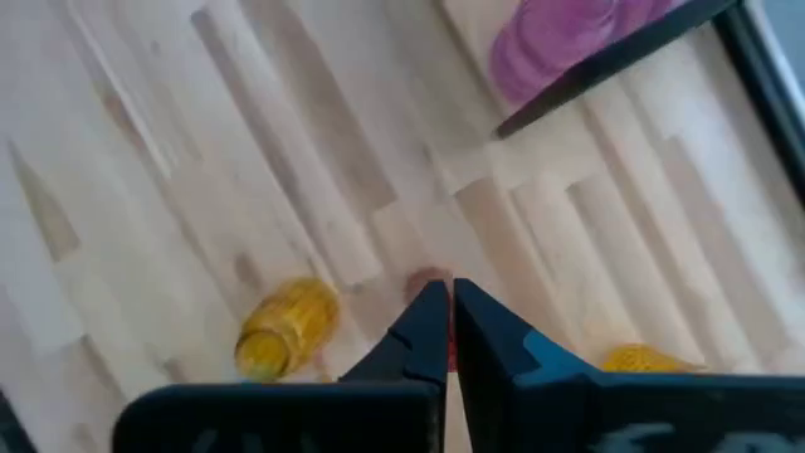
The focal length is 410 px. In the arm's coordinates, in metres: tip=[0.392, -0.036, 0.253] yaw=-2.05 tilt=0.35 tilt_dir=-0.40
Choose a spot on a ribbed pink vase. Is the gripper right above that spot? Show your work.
Ribbed pink vase: pixel (557, 30)
Where the gripper would land: (433, 244)
Gap right in the image: about 0.066 m
Gap up in the image: about 0.125 m
Image right, in the arm's axes = (cos(yaw), sin(yaw)) = (cos(-2.05), sin(-2.05)) = (-0.461, -0.887)
Image up, in the arm's axes = (-sin(yaw), cos(yaw)) = (0.887, -0.461)
Move = gap right * image right + gap up * image up = 0.066 * (-0.461, -0.887) + 0.125 * (0.887, -0.461) = (0.080, -0.116) m
New position = tip + move = (0.392, -0.036) + (0.080, -0.116) = (0.472, -0.152) m
Length of the move = sqrt(0.080^2 + (-0.116)^2) = 0.141 m
Lined up (within 0.02 m)? 0.141 >= 0.02, so no
